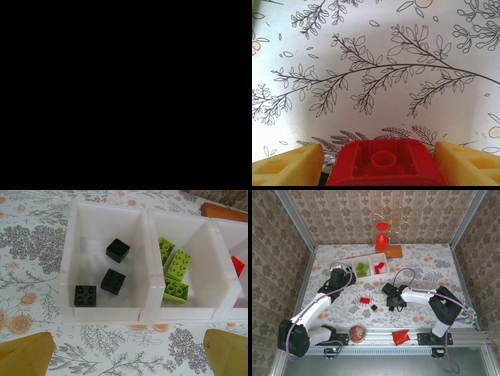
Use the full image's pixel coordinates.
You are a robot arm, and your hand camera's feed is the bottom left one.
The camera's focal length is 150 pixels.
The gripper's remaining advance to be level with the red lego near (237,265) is 230 mm.
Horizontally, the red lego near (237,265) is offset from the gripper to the right.
